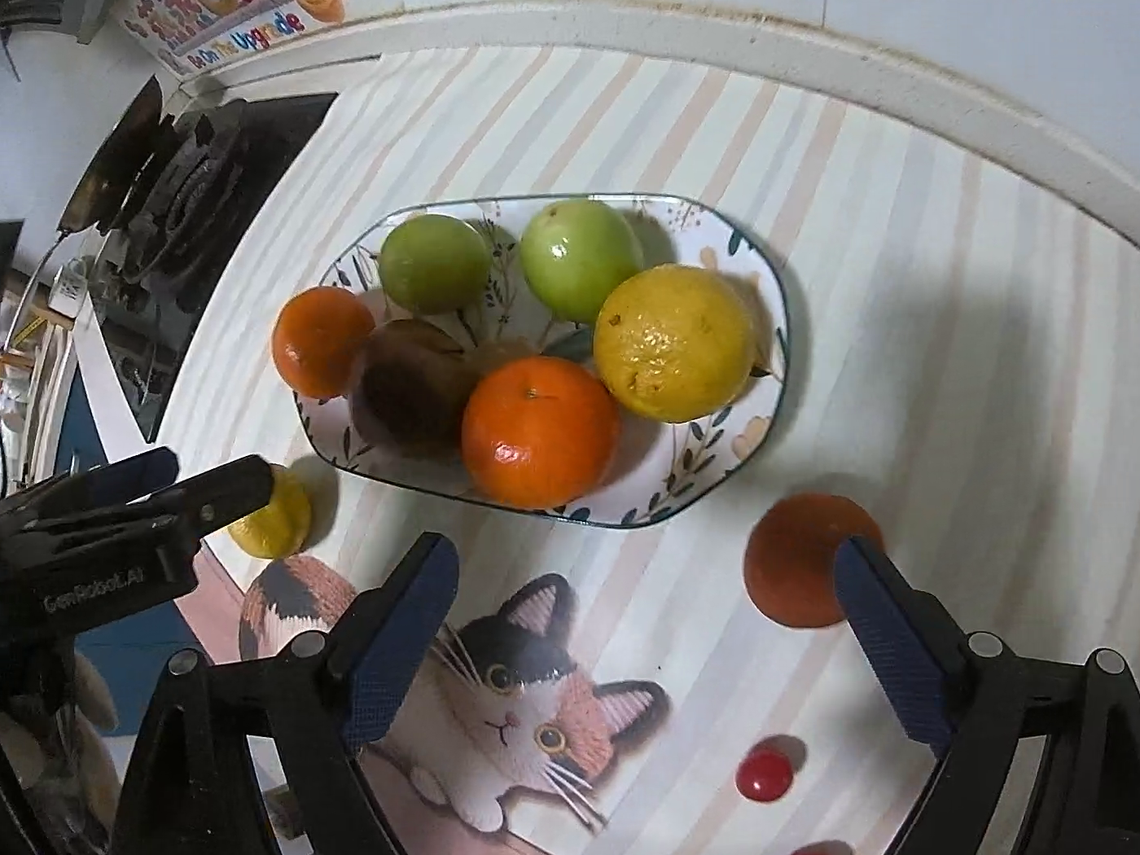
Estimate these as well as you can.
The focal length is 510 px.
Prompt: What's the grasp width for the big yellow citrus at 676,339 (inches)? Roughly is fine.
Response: Probably around 2 in.

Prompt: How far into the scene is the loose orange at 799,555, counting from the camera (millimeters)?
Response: Depth: 165 mm.

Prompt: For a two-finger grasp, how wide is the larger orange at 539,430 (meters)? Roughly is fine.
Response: The larger orange at 539,430: about 0.06 m.

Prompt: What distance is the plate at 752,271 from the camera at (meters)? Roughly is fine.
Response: Approximately 0.22 m.

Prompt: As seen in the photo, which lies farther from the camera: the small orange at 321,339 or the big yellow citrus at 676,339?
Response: The more distant is the small orange.

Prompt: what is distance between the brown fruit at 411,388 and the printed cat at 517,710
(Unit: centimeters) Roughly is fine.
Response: Around 16 cm.

